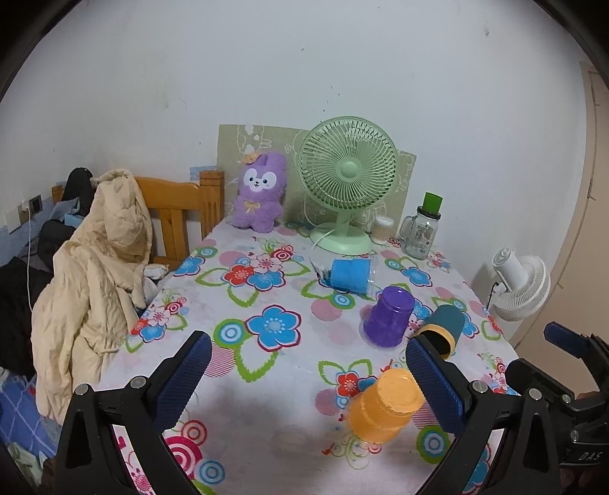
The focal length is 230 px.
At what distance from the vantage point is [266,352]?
11.98 inches

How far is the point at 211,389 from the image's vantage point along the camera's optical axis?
0.780 ft

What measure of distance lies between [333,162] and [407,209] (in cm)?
38.3

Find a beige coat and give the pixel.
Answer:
(99,266)

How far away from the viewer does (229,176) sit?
65.7cm

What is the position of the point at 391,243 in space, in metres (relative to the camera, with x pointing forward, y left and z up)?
(0.704, -0.266, 0.072)

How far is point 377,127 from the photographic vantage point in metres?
0.403

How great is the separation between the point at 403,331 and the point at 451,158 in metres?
0.632

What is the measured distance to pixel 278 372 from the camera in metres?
0.279

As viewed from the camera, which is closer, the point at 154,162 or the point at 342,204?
the point at 342,204

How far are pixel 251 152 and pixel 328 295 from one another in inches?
18.91

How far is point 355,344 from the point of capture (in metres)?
0.336

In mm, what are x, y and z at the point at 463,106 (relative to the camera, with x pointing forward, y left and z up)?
(502, -514, 524)

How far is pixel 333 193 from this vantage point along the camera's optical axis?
485 mm

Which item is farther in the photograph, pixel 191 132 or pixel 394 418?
pixel 191 132

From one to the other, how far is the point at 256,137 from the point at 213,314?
1.703 ft

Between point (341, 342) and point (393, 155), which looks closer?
point (341, 342)

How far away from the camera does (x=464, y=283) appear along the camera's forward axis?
0.546 m
